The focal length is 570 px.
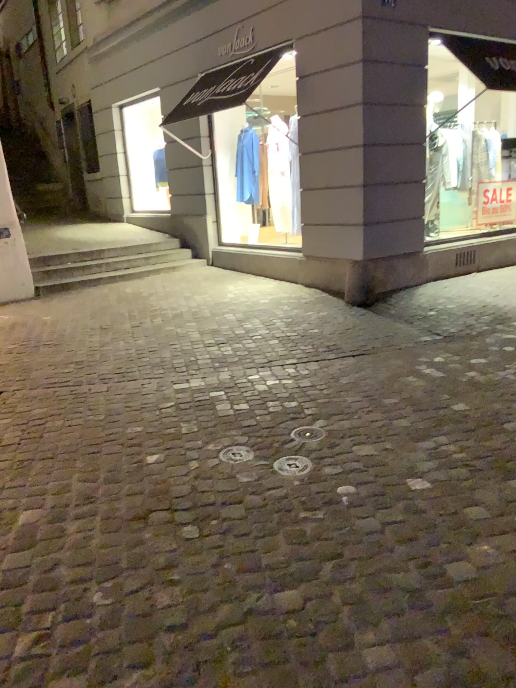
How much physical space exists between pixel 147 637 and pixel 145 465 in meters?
1.13

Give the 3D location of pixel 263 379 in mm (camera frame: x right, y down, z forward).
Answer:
(46, 299, 4012)

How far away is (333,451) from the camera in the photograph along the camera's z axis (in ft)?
9.32

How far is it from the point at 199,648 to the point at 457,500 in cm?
125

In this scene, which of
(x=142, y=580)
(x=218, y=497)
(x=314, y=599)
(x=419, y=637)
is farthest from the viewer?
(x=218, y=497)

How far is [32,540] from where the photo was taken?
2230 millimetres

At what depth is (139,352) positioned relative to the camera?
4.88 metres

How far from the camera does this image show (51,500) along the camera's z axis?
251 centimetres

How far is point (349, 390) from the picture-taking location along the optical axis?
3699mm

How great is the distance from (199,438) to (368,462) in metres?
0.91

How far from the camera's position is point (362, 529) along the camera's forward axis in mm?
2199

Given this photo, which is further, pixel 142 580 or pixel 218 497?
pixel 218 497

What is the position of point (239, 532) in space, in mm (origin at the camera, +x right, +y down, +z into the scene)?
(-69, 759, 2213)

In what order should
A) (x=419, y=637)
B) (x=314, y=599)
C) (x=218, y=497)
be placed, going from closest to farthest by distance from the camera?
1. (x=419, y=637)
2. (x=314, y=599)
3. (x=218, y=497)

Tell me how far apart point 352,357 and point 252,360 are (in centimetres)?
77

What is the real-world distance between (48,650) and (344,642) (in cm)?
87

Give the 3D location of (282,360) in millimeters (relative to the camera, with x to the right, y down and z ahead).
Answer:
(197, 185, 4449)

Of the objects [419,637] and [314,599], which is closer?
[419,637]

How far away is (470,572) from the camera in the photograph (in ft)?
6.35

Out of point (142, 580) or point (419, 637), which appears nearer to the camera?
point (419, 637)

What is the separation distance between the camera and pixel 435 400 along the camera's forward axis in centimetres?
343

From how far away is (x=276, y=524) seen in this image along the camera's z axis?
88.8 inches

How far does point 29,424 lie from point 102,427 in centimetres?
47
